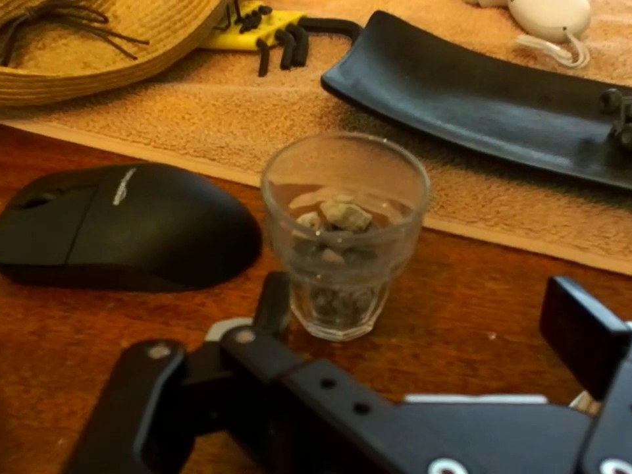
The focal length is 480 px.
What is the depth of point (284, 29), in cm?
33.4
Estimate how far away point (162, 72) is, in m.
0.306
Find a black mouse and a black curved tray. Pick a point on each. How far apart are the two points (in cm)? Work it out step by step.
Black mouse: pixel (122, 231), depth ≈ 17.8 cm
Black curved tray: pixel (491, 119), depth ≈ 26.6 cm
Gap across the image ≈ 17.8 cm
Depth gap = 26.6 - 17.8 = 8.8 cm
Straight-line distance = sqrt(gap across the image^2 + depth gap^2) = sqrt(17.8^2 + 8.8^2) = 19.9 cm
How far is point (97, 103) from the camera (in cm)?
27.8
